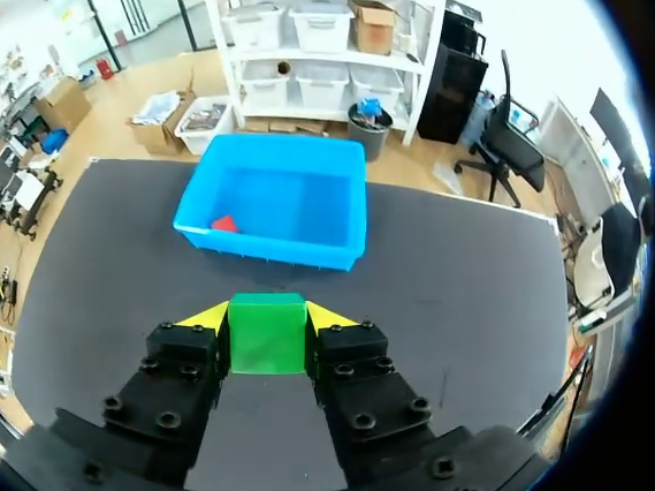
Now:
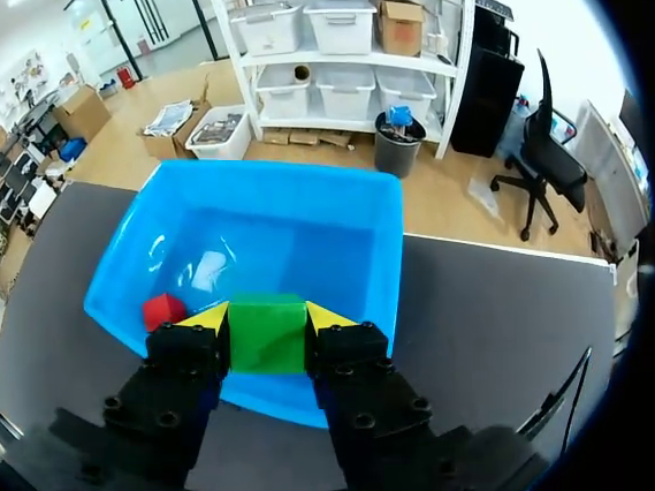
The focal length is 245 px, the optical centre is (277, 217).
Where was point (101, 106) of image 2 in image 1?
[82, 97]
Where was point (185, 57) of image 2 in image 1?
[164, 47]
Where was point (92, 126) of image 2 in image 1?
[74, 117]
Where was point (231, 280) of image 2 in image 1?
[268, 209]
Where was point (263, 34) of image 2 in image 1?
[250, 32]
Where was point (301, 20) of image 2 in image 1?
[285, 20]
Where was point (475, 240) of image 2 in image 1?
hidden
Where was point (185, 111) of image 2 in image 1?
[173, 101]
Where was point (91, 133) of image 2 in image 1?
[73, 124]
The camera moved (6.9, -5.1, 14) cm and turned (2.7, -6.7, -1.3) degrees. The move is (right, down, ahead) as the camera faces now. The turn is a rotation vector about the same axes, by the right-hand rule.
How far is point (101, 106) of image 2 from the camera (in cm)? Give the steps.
Same point in image 1: (82, 97)
Lens distortion: too large to triangulate
Depth ≈ 231.6 cm
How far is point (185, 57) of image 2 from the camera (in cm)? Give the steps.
Same point in image 1: (164, 47)
Lens distortion: too large to triangulate
Depth ≈ 274.5 cm
